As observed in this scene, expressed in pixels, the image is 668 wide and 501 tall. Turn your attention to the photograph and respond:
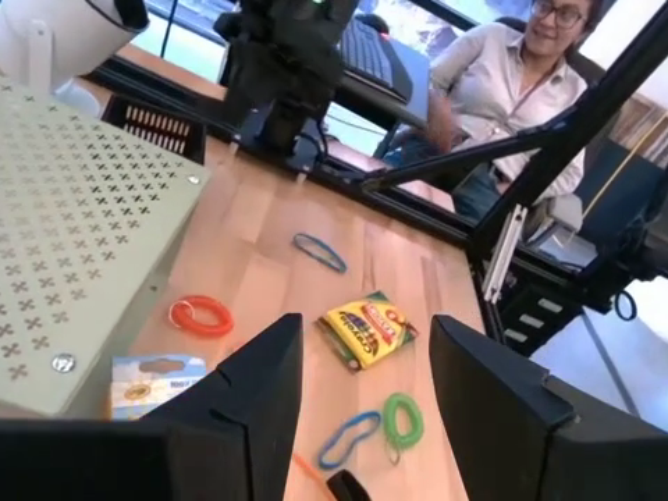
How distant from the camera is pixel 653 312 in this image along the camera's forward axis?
2.67m

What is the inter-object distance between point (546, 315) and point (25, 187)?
768 millimetres

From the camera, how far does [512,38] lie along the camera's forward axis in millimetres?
1169

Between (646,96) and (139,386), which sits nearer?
(139,386)

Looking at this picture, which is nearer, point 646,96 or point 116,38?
point 116,38

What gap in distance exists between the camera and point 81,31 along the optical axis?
0.45 metres

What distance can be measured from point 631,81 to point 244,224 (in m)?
0.50

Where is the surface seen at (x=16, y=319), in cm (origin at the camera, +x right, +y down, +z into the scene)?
(-14.5, 3.1, 19.8)

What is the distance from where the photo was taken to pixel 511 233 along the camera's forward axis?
0.67 m

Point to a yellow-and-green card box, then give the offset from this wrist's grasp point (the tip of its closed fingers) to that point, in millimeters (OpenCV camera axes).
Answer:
[368,331], offset (29, 67, 372)

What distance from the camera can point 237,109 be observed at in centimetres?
42.4

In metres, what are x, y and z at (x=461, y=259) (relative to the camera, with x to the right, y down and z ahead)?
(0.200, 0.014, 0.716)

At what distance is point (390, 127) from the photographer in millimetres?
833

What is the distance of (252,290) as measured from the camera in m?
0.47

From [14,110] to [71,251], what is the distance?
0.441 ft

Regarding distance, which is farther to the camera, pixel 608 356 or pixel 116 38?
pixel 608 356

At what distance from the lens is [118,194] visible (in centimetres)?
28.5

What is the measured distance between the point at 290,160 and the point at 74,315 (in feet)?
1.56

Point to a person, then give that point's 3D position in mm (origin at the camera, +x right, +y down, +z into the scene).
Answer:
(500, 77), at (429, -448, 1177)
